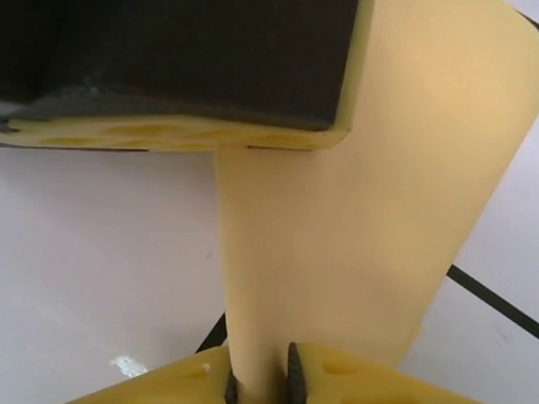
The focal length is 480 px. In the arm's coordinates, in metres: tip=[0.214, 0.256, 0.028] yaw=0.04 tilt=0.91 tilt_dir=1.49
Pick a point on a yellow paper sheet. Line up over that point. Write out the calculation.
Yellow paper sheet: at (343, 237)
Where the gripper would land: (267, 371)
Gap right in the picture ≈ 0.021 m
Gap up in the picture ≈ 0.032 m
Picture right, in the arm's axes = (cos(yaw), sin(yaw)) = (cos(0.04), sin(0.04)) = (0.999, 0.040)
Picture up, in the arm's axes = (-sin(yaw), cos(yaw)) = (-0.040, 0.999)
Move = gap right × picture right + gap up × picture up = 0.021 × (0.999, 0.040) + 0.032 × (-0.040, 0.999) = (0.020, 0.033) m
New position = tip + move = (0.214, 0.256) + (0.020, 0.033) = (0.234, 0.289) m
Length of the move = √(0.020² + 0.033²) = 0.039 m
Lined up to begin with (within 0.02 m)? 0.039 ≥ 0.02, so no
